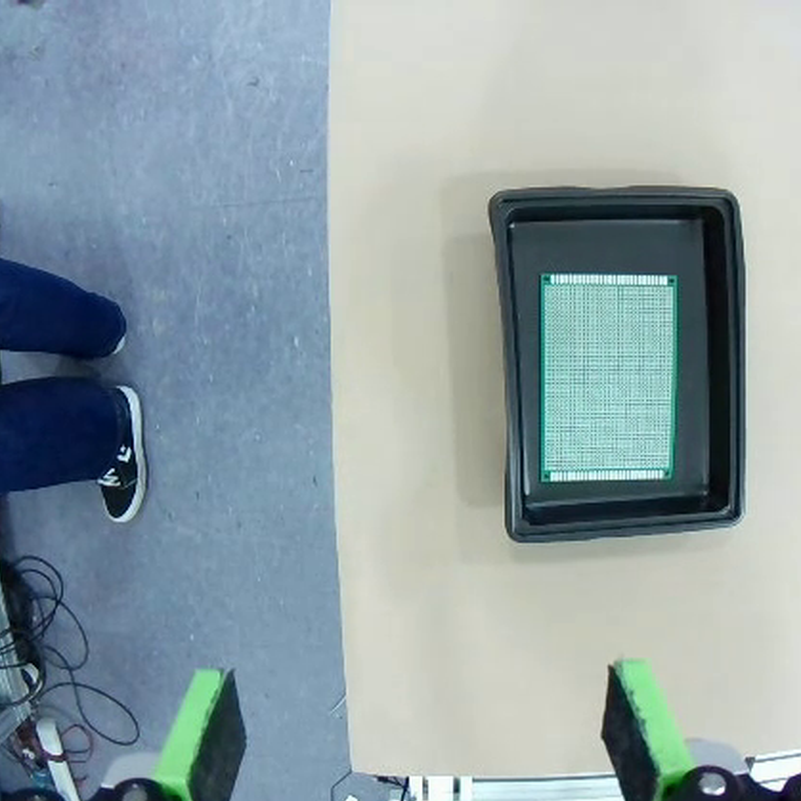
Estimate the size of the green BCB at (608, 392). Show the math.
Real size ≈ 12.0 cm
Edges: (608, 481), (610, 274)
Apparent size = √((610 - 608)² + (481 - 274)²) = 207 px
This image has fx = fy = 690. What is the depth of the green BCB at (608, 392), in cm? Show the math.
Distance from the camera = focal length · real size / apparent size = 690 · 12.0 / 207 = 40.0 cm
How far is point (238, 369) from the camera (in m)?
1.28
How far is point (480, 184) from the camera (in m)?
0.36
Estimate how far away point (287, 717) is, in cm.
144.9
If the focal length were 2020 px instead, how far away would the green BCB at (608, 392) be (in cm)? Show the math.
Distance from the camera = focal length · real size / apparent size = 2020 · 12.0 / 207 = 117.1 cm
